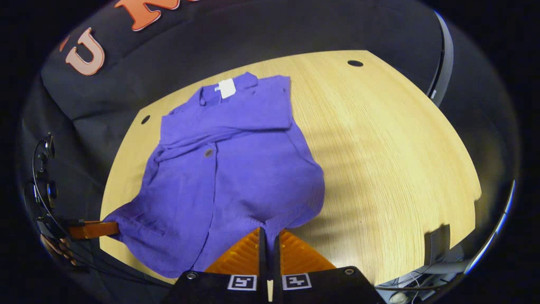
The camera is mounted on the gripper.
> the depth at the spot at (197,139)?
About 0.331 m from the camera.
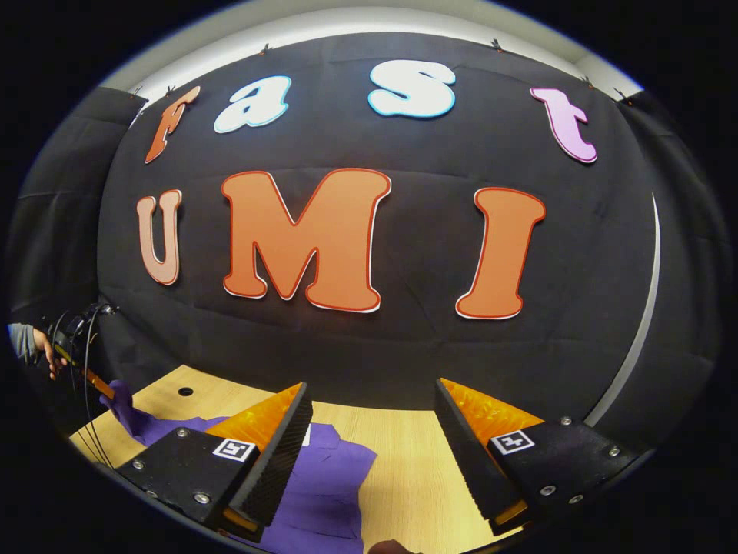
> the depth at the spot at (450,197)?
About 0.415 m from the camera.
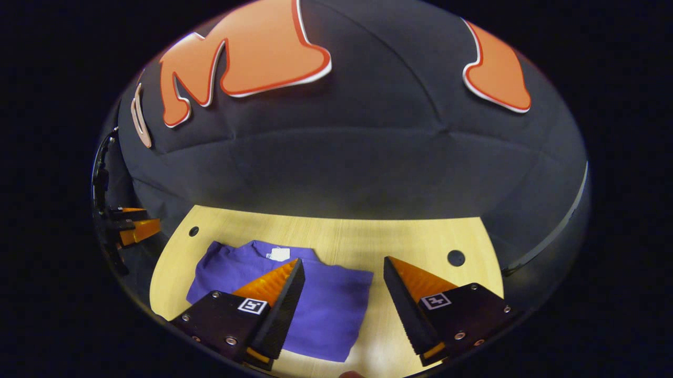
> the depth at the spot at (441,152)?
About 0.217 m from the camera.
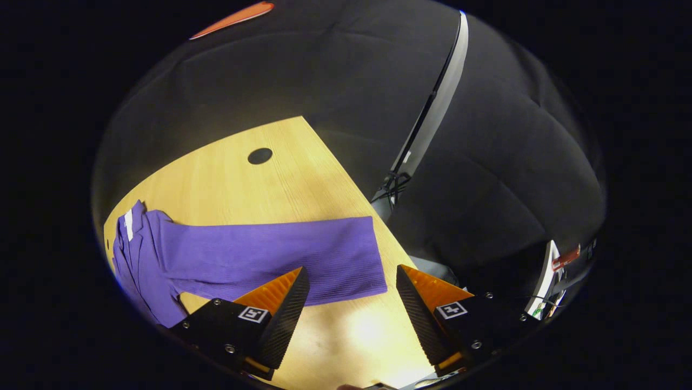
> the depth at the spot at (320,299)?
About 0.177 m from the camera.
